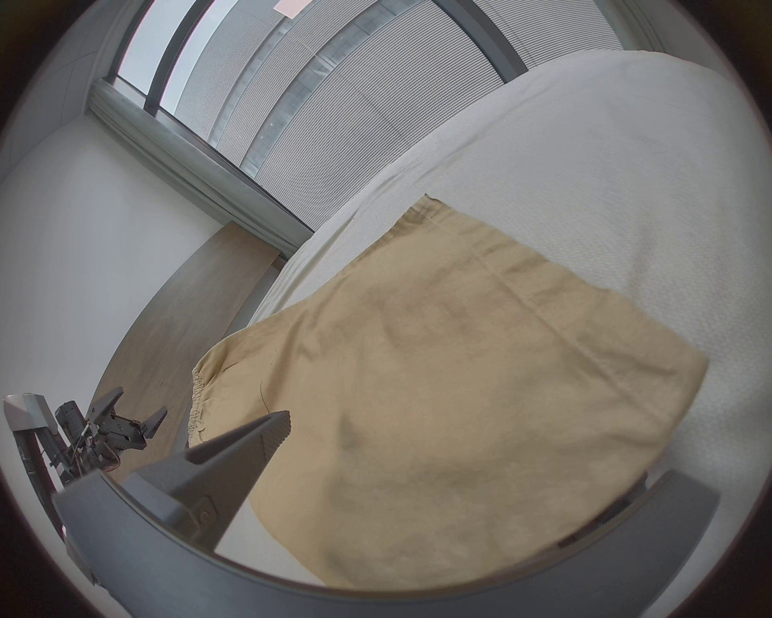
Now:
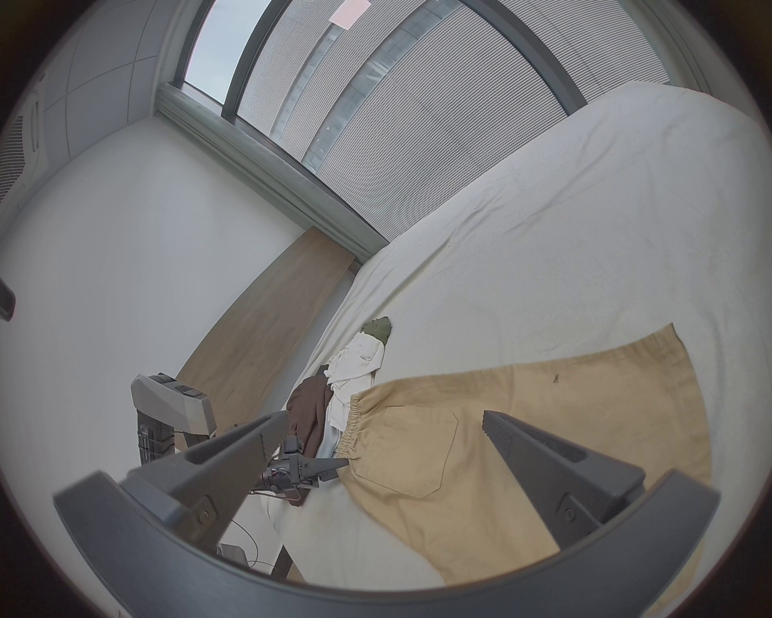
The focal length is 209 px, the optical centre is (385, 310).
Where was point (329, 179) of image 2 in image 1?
[247, 167]
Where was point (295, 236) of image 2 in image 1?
[211, 233]
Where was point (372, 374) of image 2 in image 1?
hidden
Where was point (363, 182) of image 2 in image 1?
[283, 168]
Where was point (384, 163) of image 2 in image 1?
[304, 145]
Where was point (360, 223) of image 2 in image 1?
[281, 213]
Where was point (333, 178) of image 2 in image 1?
[251, 165]
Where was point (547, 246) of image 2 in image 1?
[469, 177]
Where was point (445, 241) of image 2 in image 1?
[354, 214]
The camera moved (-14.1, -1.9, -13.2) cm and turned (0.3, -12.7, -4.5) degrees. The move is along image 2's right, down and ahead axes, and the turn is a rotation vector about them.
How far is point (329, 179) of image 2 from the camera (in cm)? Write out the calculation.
Match in image 1: (247, 167)
Lens distortion: too large to triangulate
Depth: about 123.0 cm
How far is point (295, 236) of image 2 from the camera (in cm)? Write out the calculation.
Match in image 1: (211, 233)
Lens distortion: too large to triangulate
Depth: about 135.3 cm
